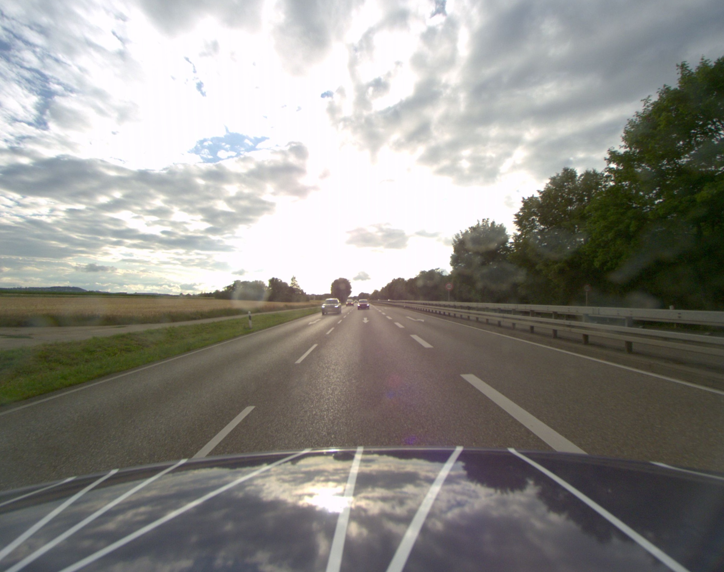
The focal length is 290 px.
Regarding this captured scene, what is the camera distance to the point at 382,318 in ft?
73.5

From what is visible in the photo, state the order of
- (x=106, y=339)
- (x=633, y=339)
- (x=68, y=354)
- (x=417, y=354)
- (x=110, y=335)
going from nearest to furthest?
(x=633, y=339)
(x=417, y=354)
(x=68, y=354)
(x=106, y=339)
(x=110, y=335)

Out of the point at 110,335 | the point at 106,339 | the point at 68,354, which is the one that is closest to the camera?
the point at 68,354

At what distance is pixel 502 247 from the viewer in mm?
40026

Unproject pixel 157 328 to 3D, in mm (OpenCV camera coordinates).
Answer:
(-12494, 2641, 17736)

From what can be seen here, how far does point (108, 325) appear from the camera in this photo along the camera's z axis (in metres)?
17.9

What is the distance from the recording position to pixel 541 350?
8.55 meters

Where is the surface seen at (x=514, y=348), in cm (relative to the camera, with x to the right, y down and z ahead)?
(469, 194, 895)

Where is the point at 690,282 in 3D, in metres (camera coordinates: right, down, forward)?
(19.79, -0.17, 17.81)

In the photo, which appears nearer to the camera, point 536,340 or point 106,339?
point 536,340

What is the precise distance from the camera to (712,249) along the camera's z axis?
16.9 meters

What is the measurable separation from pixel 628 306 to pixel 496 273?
18.9 metres

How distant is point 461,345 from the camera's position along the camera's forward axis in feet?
32.1

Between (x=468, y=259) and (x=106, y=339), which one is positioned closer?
(x=106, y=339)

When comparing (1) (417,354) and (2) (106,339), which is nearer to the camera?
(1) (417,354)

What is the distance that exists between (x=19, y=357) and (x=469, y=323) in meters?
17.7

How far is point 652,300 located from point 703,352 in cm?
2005

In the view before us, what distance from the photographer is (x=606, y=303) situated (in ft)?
73.1

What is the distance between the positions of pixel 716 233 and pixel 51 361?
32046 millimetres

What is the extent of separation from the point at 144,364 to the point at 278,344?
13.8 feet

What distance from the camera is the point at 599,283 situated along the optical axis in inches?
910

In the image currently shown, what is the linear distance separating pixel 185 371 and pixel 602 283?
2781 centimetres

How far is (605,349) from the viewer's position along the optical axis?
824 centimetres
